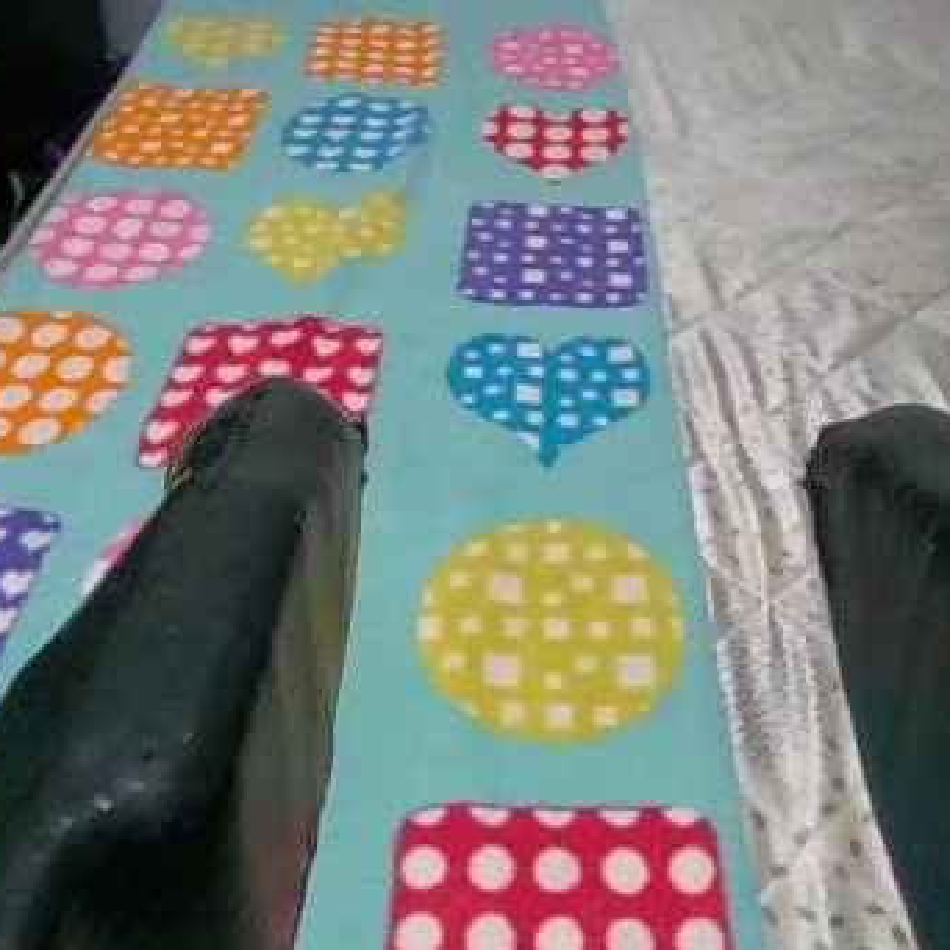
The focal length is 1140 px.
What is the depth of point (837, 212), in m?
0.864
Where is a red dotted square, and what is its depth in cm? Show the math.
Pixel: (559, 934)
Edges: (390, 936), (729, 936)
Size in pixels = 729 - 390 = 339 px
True size: about 13.0 cm
Depth = focal length * true size / size in pixels = 1140 * 13.0 / 339 = 43.7 cm
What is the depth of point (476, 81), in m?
1.017
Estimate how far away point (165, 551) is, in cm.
7.0
